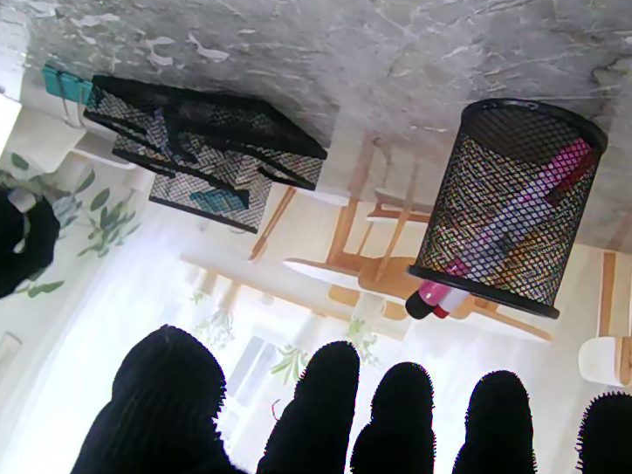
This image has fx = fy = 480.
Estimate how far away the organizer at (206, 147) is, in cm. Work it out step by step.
Actual span ~ 22.4 cm
Edges: (85, 110), (315, 186)
Span in the image = sqrt((315 - 85)**2 + (186 - 110)**2) = 242 px
Depth = focal length * actual span / span in the image = 480 * 22.4 / 242 = 44.4 cm
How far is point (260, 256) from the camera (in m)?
0.780
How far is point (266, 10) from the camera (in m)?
0.226
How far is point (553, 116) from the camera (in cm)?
23.5
